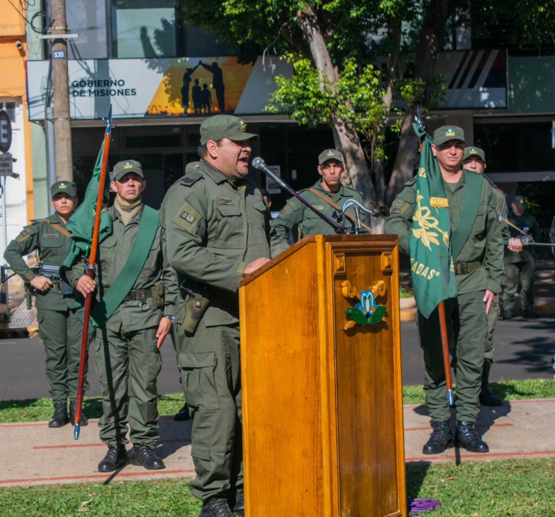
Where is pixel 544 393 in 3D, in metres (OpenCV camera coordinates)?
(2.44, 1.23, 7.52)

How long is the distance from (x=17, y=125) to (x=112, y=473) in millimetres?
15654

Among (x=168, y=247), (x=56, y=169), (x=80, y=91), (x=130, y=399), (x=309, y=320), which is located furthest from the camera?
(x=80, y=91)

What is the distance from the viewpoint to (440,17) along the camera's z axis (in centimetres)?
1577

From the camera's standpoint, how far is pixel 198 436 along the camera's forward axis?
4.30m

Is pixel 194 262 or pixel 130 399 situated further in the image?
pixel 130 399

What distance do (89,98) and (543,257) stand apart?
40.3ft

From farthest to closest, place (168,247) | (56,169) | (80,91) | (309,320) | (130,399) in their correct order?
(80,91), (56,169), (130,399), (168,247), (309,320)

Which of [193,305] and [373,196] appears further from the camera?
[373,196]

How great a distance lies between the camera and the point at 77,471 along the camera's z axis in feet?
18.2

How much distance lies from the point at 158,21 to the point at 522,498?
16977mm

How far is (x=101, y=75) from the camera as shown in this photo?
18406 millimetres

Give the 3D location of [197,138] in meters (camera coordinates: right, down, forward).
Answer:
(-1.99, -3.01, 20.56)

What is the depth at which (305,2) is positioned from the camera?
14.1m

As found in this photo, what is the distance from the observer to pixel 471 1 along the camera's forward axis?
1616 cm

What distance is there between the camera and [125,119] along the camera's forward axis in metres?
18.9

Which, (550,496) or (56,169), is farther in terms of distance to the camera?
(56,169)

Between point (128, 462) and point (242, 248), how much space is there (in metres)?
2.15

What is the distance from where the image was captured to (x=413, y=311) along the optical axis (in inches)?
585

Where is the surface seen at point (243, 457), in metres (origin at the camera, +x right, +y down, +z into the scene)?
(-0.17, 0.99, 4.09)

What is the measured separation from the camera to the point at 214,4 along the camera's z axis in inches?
629

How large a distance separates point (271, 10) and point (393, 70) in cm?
298

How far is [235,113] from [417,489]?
47.7ft
